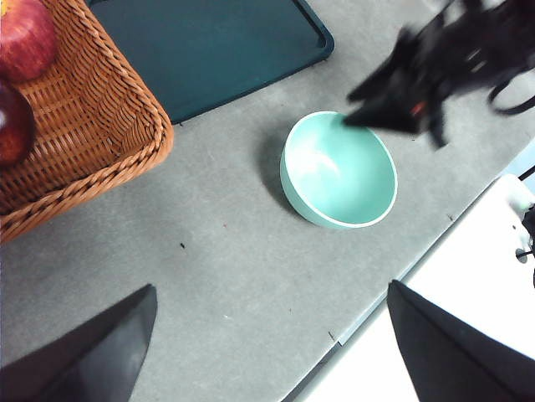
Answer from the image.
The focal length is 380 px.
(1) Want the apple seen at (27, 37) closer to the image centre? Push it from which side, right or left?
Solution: left
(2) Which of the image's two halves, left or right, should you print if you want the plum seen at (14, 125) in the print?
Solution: left
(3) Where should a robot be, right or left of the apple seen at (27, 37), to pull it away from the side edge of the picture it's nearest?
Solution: right
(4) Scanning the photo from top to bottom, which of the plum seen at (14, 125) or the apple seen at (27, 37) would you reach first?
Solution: the apple
